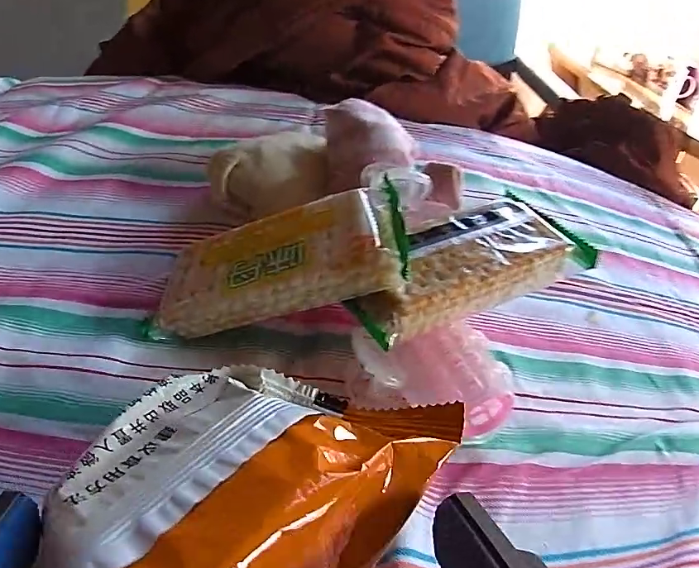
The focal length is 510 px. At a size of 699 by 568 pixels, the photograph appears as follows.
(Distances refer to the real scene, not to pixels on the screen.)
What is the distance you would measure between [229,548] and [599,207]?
0.415 meters

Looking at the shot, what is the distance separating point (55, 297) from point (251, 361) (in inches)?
3.71

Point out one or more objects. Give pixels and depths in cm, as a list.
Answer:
- beige cloth ball (263, 166): 25.1 cm

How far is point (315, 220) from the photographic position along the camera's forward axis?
19.3cm

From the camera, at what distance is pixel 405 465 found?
4.23 inches

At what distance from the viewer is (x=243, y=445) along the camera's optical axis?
0.097 metres

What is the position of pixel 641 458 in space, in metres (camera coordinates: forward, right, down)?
(0.201, 0.142, 0.073)

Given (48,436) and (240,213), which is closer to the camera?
(48,436)

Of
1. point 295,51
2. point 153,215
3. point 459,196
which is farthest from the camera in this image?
point 295,51

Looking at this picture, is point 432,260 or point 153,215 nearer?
point 432,260

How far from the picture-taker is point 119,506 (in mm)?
84

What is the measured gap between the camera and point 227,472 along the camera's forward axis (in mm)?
91

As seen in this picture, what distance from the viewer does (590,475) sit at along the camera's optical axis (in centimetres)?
18.8

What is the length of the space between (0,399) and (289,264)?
119 millimetres

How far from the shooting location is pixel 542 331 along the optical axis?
0.255m

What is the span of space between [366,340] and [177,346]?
75mm

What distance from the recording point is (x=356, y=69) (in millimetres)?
402

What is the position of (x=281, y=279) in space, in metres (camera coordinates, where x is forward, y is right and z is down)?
(0.173, -0.023, -0.002)
